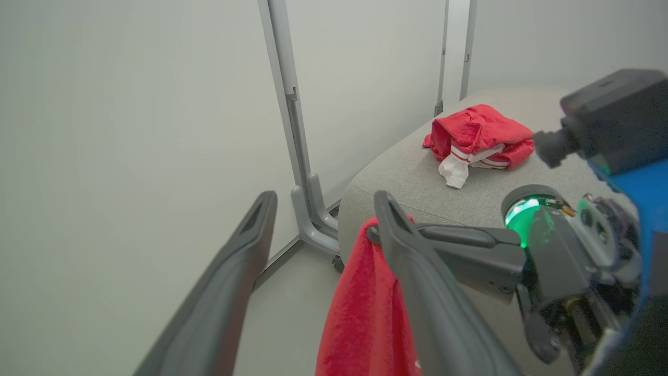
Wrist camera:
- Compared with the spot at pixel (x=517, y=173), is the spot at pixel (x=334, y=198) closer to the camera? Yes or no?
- no
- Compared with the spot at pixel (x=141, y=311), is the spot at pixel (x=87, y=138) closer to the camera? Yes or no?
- yes
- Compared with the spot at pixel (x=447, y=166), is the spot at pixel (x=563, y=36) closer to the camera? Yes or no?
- no
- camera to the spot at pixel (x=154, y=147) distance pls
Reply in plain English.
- The spot at pixel (x=154, y=147) has a depth from the camera of 17.1 inches.
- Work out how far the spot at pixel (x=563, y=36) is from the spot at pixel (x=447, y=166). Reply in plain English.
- The straight-line distance between the spot at pixel (x=563, y=36) and the spot at pixel (x=447, y=166) is 44.1 inches.
